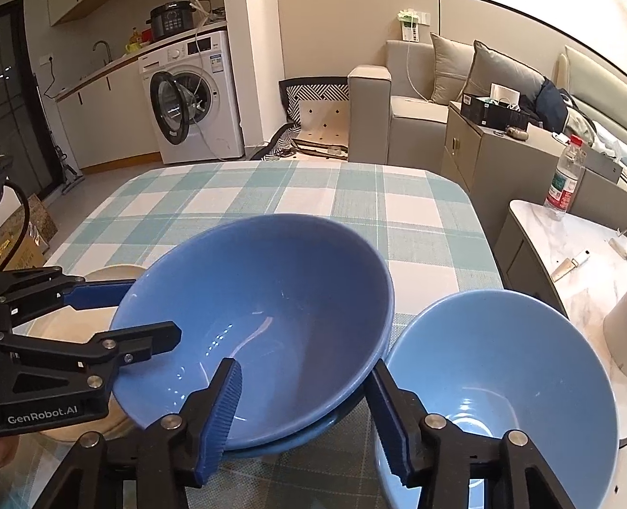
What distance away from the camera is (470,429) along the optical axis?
15.6 cm

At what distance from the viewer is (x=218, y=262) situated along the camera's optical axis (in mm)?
211

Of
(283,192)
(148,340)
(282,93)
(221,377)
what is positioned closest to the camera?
(221,377)

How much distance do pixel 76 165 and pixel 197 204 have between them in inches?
105.33

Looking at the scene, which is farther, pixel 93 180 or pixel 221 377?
pixel 93 180

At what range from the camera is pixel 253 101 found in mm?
1484

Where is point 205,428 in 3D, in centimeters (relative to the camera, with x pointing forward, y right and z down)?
(6.8, -3.1, 4.9)

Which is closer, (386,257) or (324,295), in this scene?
(324,295)

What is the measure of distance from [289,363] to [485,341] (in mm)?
135

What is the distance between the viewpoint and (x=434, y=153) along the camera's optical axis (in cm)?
122.7

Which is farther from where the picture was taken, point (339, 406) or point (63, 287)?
point (63, 287)

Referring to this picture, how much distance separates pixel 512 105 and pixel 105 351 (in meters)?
1.01

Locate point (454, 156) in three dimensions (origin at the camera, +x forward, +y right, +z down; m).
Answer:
(0.885, 0.482, -0.349)

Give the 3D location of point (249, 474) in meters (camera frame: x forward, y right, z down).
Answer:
(0.155, -0.043, 0.149)

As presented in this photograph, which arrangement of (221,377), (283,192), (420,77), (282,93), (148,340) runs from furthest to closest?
(282,93)
(420,77)
(283,192)
(148,340)
(221,377)

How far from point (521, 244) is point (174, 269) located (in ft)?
2.14

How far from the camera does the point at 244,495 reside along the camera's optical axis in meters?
0.14

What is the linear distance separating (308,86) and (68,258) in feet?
6.25

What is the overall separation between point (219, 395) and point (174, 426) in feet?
0.07

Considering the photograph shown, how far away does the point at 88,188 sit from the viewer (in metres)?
1.82

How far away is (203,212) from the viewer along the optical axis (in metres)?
0.41

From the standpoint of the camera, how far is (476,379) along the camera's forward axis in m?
0.17

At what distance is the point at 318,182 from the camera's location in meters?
0.46
